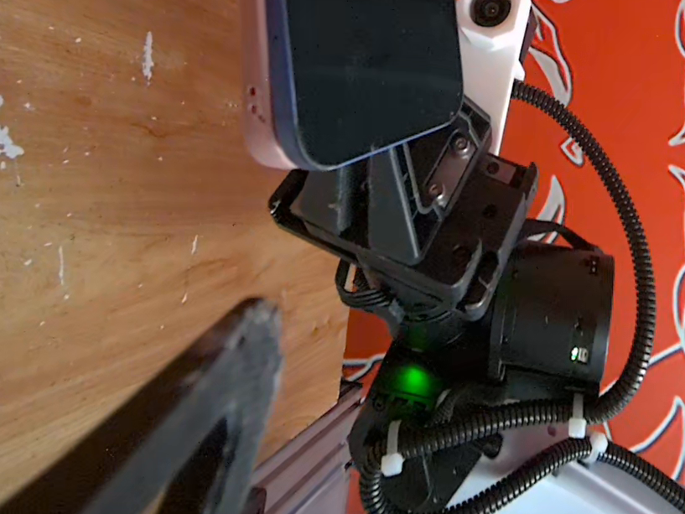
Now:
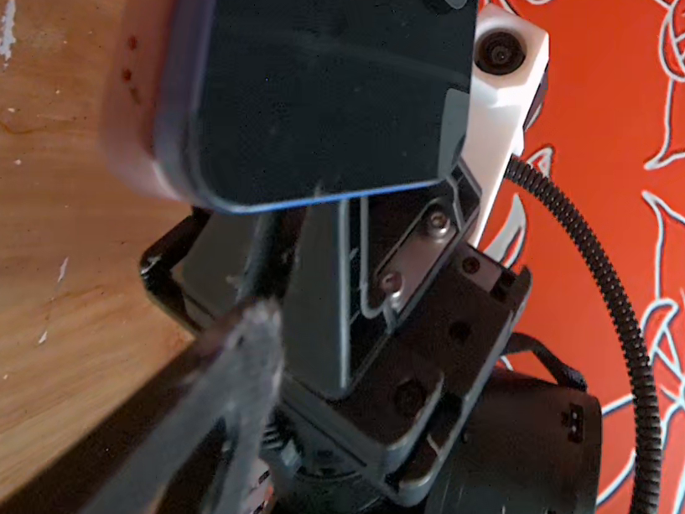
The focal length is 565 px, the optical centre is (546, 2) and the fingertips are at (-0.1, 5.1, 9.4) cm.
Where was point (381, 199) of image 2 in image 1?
[418, 139]
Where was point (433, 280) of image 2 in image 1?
[465, 183]
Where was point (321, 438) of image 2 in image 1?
[413, 292]
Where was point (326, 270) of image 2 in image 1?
[390, 189]
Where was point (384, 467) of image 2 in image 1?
[453, 299]
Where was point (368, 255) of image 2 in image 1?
[415, 176]
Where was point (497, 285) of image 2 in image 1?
[513, 178]
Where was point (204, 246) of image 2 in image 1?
[310, 186]
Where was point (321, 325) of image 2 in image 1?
[395, 222]
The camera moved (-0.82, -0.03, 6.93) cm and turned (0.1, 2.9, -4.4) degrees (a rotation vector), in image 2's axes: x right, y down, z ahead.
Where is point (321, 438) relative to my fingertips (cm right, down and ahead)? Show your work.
Same point in image 1: (413, 292)
Lens distortion: small
Without the rotation = (413, 292) rotated by (-0.1, -2.9, 4.4) degrees = (360, 285)
Parallax in y = 285 - 438 = -153 px
Pixels from centre = 285 - 2 = 283 px
Depth = (focal length * move down - pixels from centre * move ahead) / parallax = (565 * (-0.03) - 283 * 6.93) / (-153) = (-16.95 - 1961.19) / (-153) = -1978.14 / (-153) = 12.9 cm
Right of the camera ~ -5.2 cm
Down from the camera ~ 9.3 cm
From the fingertips = (right, down, depth) - fingertips = (-5.2, 9.3, 12.9) - (-0.1, 5.1, 9.4) = (-5.1, 4.2, 3.5) cm
Would the fingertips close on that exact spot? no
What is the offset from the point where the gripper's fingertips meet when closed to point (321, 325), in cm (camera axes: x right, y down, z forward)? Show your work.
Same point in image 1: (395, 222)
Lens distortion: small
Without the rotation = (395, 222) rotated by (-0.1, -2.9, 4.4) degrees = (347, 213)
Parallax in y = 213 - 325 = -112 px
Pixels from centre = 213 - 2 = 211 px
Depth = (focal length * move down - pixels from centre * move ahead) / parallax = (565 * (-0.03) - 211 * 6.93) / (-112) = (-16.95 - 1462.23) / (-112) = -1479.18 / (-112) = 13.2 cm
Right of the camera ~ -5.3 cm
Down from the camera ~ 7.1 cm
From the fingertips = (right, down, depth) - fingertips = (-5.3, 7.1, 13.2) - (-0.1, 5.1, 9.4) = (-5.2, 2.0, 3.8) cm
Would the fingertips close on that exact spot? no
